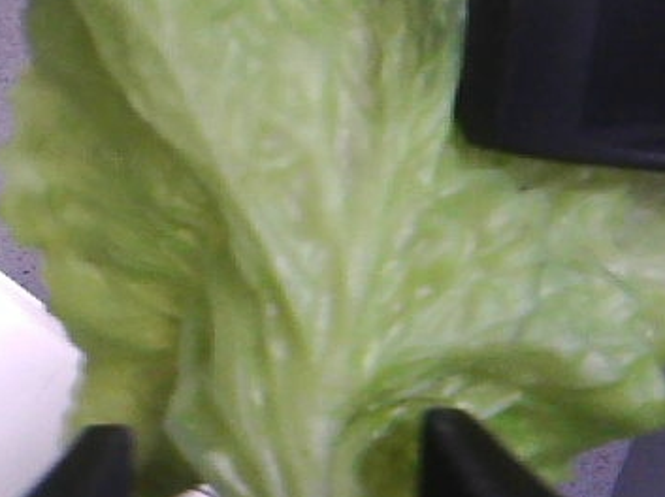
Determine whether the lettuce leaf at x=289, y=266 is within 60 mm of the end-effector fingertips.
Yes

